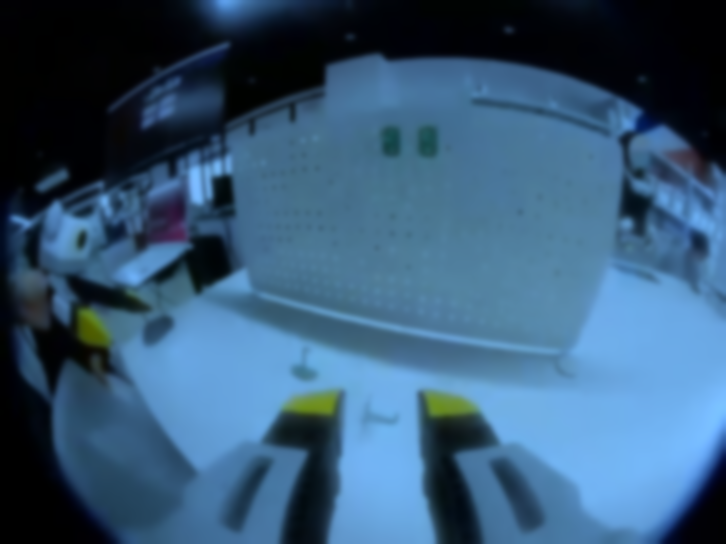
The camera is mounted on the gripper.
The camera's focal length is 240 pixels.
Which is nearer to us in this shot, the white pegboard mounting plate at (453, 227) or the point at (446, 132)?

The point at (446, 132).

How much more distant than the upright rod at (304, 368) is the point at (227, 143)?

Approximately 3.693 m.

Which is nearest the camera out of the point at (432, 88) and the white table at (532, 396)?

The white table at (532, 396).

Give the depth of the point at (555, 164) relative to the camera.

Approximately 0.225 m.

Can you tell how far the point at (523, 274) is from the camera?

Approximately 0.304 m.

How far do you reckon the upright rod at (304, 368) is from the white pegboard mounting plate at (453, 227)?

Approximately 0.303 m.

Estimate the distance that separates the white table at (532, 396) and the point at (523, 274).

Approximately 0.180 m.

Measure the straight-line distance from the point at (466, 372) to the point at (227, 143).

Approximately 6.052 m.

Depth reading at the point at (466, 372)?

Approximately 0.325 m.

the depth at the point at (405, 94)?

Approximately 2.176 m.

